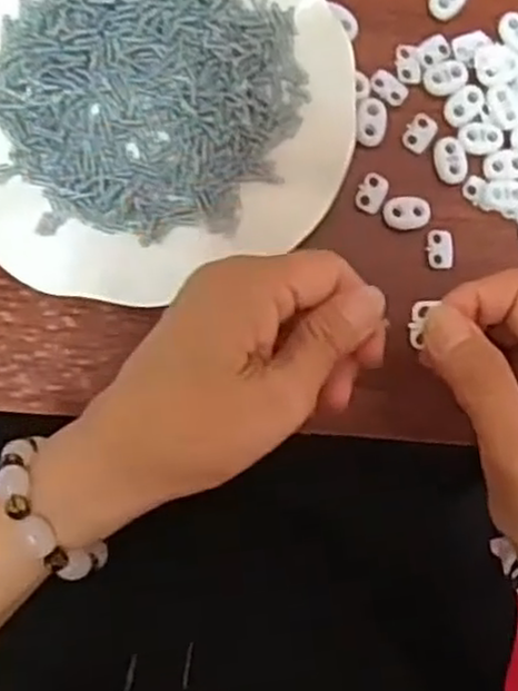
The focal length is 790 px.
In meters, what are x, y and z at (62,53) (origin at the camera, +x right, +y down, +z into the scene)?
(-0.085, -0.128, 0.370)

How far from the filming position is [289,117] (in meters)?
0.377

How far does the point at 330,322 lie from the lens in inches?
11.33

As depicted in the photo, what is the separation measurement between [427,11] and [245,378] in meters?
0.234

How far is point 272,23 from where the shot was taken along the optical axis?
1.235 ft

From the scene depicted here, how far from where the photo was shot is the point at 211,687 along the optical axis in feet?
1.224

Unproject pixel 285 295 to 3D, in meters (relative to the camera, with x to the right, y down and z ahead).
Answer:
(0.010, -0.017, 0.279)

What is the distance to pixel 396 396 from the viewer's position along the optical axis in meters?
0.373

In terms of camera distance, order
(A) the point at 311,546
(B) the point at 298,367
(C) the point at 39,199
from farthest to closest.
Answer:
(A) the point at 311,546 → (C) the point at 39,199 → (B) the point at 298,367

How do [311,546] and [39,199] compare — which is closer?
[39,199]

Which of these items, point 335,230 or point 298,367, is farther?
point 335,230

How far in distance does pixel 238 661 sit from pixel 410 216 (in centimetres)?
23.3

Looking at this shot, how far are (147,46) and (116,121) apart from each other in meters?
0.037

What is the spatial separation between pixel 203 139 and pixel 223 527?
190 millimetres

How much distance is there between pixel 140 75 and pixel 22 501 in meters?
0.209

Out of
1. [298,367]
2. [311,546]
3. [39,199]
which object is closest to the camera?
[298,367]

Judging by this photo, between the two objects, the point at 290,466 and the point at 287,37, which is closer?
the point at 287,37

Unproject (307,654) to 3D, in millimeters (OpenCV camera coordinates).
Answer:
(25, 158, 393)

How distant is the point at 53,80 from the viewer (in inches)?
14.59

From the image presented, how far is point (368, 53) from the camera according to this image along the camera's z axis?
392 millimetres

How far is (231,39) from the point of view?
376 mm

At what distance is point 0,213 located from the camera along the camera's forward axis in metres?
0.362

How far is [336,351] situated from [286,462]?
0.146 meters
